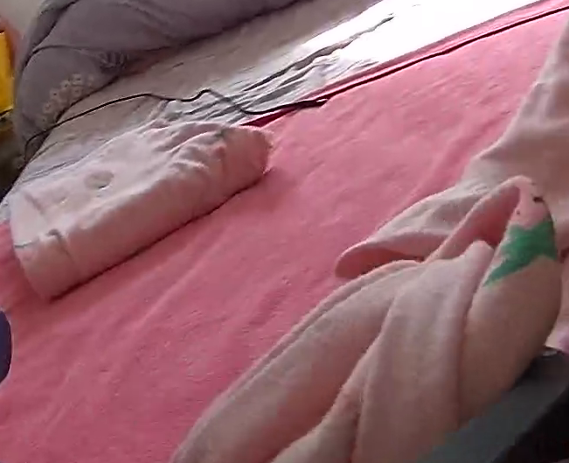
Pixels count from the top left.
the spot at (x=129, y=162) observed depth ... 57.9 cm
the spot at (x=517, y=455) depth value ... 7.8 cm
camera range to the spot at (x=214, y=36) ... 117.9 cm
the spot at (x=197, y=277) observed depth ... 41.4 cm
